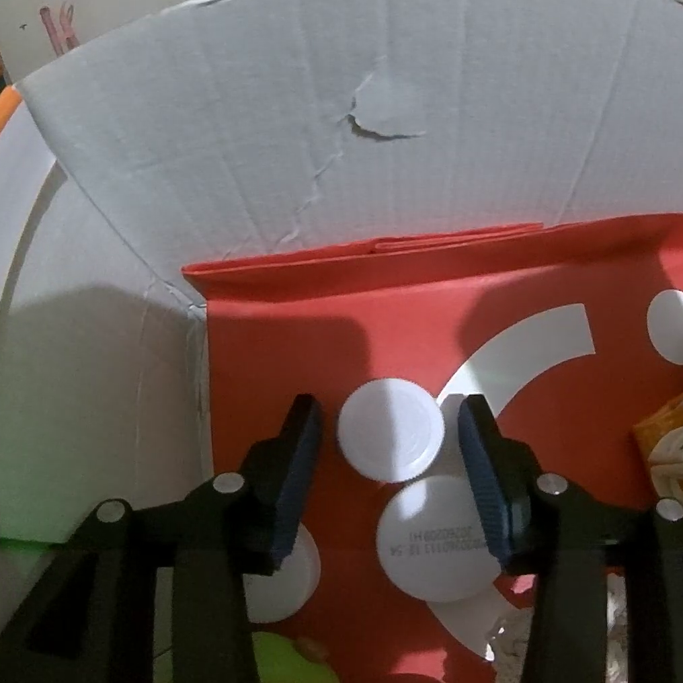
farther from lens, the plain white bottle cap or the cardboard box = plain white bottle cap
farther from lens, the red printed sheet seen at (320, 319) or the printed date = red printed sheet
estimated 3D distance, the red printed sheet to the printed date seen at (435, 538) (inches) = 3.1
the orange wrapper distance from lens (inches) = 4.4
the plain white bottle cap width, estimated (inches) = 1.2
